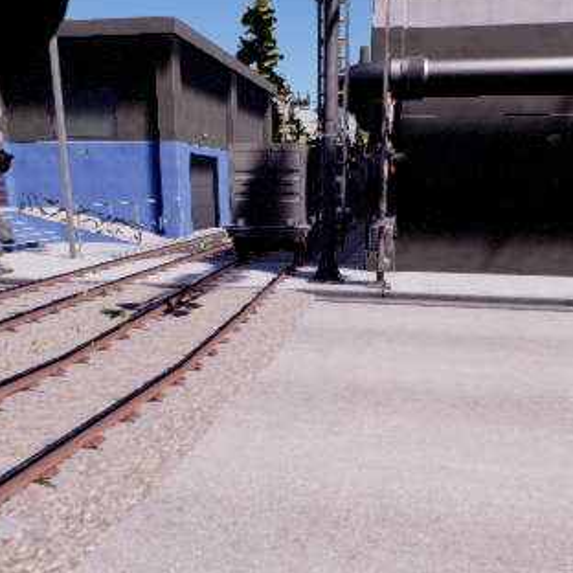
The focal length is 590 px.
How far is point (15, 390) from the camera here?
8933 millimetres

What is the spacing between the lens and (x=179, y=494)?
6050mm

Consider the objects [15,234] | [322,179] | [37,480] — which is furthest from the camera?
[15,234]

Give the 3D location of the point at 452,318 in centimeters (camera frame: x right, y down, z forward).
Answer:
(404, 83, 1411)

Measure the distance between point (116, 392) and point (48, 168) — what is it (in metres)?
28.3

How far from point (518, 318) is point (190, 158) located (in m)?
25.8

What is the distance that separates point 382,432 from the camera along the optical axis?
7565 millimetres

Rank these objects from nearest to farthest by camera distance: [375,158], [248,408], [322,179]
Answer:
1. [248,408]
2. [375,158]
3. [322,179]

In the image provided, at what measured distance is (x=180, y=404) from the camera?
8337mm

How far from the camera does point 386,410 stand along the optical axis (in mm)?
8324

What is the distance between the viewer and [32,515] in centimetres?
545

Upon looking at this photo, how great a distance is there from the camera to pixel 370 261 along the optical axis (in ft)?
65.1

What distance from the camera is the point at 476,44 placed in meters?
18.3

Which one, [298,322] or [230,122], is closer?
[298,322]

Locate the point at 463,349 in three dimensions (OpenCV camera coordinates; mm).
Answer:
(3506, 1288, 11422)

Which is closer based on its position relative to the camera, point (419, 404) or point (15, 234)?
point (419, 404)

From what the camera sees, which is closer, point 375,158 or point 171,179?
point 375,158

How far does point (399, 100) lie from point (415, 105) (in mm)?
583

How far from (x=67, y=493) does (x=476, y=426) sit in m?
5.14

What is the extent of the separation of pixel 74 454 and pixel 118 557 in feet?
6.57

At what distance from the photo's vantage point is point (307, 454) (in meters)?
6.95

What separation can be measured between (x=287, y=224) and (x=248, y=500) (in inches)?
569

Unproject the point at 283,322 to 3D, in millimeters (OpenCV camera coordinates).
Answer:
(-55, 868, 13396)
